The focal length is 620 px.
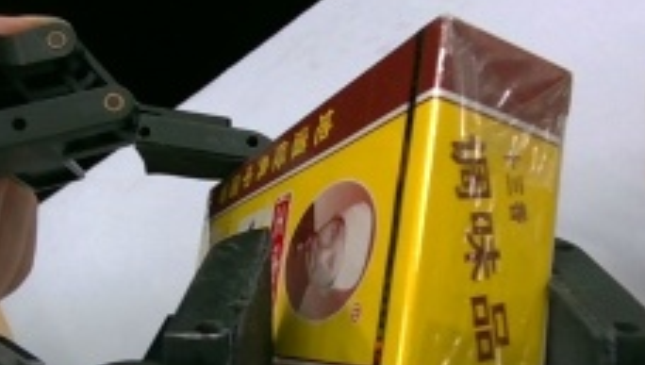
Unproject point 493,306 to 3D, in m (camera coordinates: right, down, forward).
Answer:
(0.024, 0.018, 0.085)

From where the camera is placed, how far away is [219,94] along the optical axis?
0.51 meters

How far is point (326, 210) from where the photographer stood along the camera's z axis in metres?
0.11

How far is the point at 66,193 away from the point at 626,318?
480mm

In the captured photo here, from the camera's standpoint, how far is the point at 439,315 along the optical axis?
82 millimetres

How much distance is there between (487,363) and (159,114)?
0.11 m

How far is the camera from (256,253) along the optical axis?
0.11 metres

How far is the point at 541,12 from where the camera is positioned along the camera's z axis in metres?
0.42

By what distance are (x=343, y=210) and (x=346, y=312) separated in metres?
0.02

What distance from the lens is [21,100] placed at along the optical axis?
166 millimetres

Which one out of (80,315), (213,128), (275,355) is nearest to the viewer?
(275,355)

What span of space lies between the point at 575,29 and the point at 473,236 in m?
0.35

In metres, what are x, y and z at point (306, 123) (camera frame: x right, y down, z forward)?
(-0.003, -0.012, 0.127)

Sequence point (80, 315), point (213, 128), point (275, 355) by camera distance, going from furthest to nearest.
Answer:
point (80, 315)
point (213, 128)
point (275, 355)

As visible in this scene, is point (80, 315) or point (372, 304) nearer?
point (372, 304)

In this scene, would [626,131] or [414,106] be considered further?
[626,131]

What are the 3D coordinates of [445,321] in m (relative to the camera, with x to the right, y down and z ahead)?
(0.017, 0.019, 0.082)

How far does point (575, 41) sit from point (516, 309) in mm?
340

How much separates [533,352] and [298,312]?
38 millimetres

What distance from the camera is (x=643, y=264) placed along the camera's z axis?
259 millimetres

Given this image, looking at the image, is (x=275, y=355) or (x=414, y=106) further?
(x=275, y=355)

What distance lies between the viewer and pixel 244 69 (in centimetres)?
52.1

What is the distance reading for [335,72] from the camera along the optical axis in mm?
464
